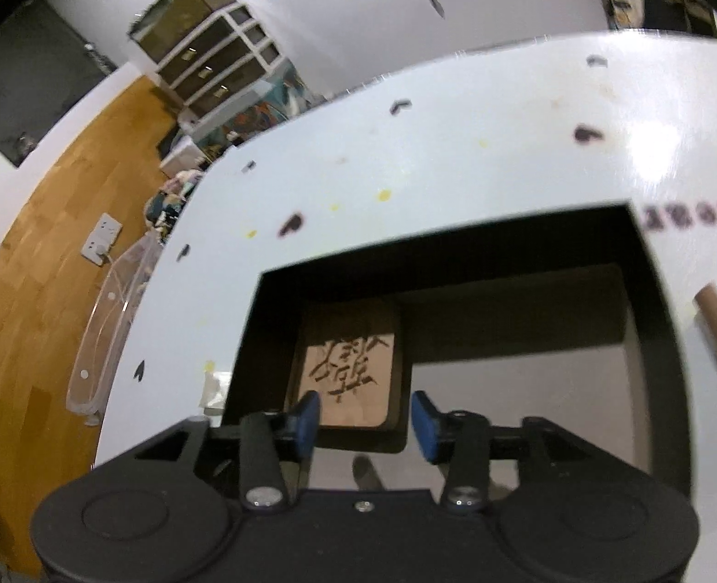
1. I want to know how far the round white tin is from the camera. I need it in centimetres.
not in the image
2. Tell me the distance from the viewpoint to the spot at pixel x=560, y=119. I need it in centimetres.
24.4cm
3. Locate the black box and estimate the distance from the camera (centimetres).
x=657, y=343, 9.5cm
